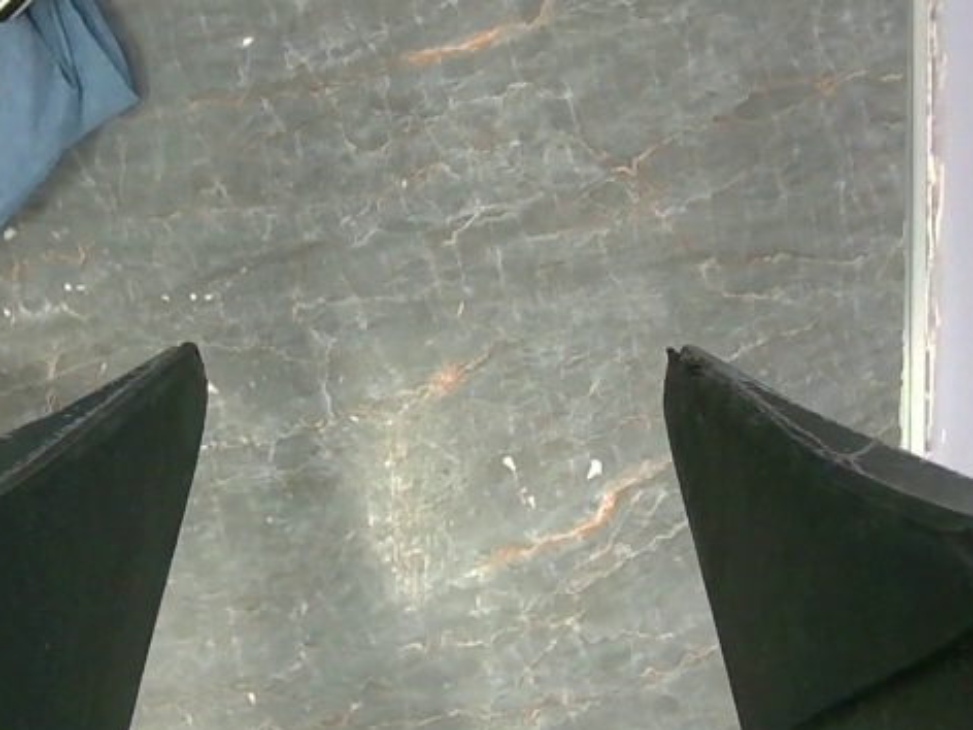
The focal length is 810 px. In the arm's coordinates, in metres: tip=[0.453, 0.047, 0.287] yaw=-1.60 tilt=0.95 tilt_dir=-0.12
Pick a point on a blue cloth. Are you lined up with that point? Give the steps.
Blue cloth: pixel (21, 85)
Where the gripper would land, going straight down: (365, 343)
Offset right in the image ≈ -0.155 m
Offset up in the image ≈ 0.115 m
Image right, in the arm's axes = (cos(yaw), sin(yaw)) = (cos(-1.60), sin(-1.60)) = (-0.029, -1.000)
Image up, in the arm's axes = (-sin(yaw), cos(yaw)) = (1.000, -0.029)
Move = offset right × image right + offset up × image up = -0.155 × (-0.029, -1.000) + 0.115 × (1.000, -0.029) = (0.119, 0.152) m
Goal = tip + move = (0.453, 0.047) + (0.119, 0.152) = (0.572, 0.199) m
Distance to move = √(0.119² + 0.152²) = 0.193 m
Lined up (within 0.02 m)? 0.193 ≥ 0.02, so no
